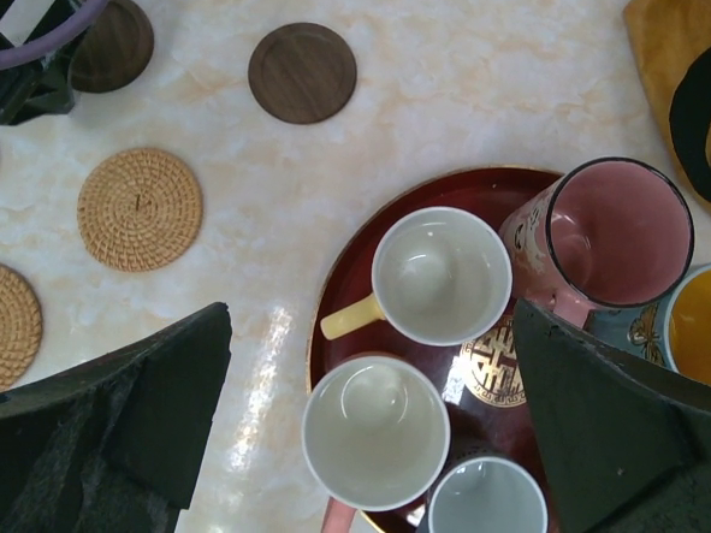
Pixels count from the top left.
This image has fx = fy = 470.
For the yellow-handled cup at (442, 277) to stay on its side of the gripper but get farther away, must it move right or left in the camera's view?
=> right
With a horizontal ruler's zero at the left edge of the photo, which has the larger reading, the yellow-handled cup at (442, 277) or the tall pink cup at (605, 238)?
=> the tall pink cup
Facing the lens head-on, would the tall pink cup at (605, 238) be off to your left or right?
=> left
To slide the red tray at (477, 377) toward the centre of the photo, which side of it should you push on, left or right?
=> right
